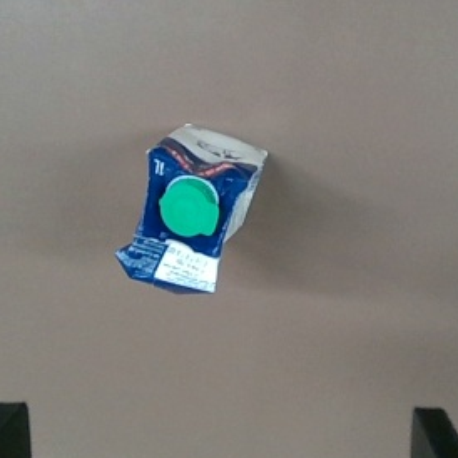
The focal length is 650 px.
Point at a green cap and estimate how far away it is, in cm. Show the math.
Location: (189, 201)
Opposite edges: (159, 207), (218, 207)
Apparent span = 218 - 159 = 59 px
Physical span ~ 3.4 cm
Distance = focal length * physical span / apparent span = 650 * 3.4 / 59 = 37.5 cm
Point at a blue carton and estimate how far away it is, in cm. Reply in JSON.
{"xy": [204, 173], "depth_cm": 37.8}
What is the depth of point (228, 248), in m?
0.570
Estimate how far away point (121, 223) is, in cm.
57.0
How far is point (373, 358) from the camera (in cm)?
58.0
